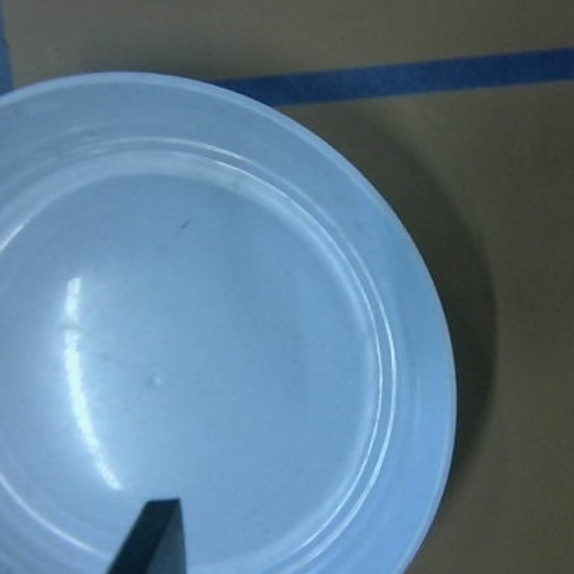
In your own frame, how far and which ways do you need to move to touch the light blue plate at 138,292? Reply in plain English.
The fingertips need to go 7.9cm to the left, 4.2cm up and 7.5cm forward.
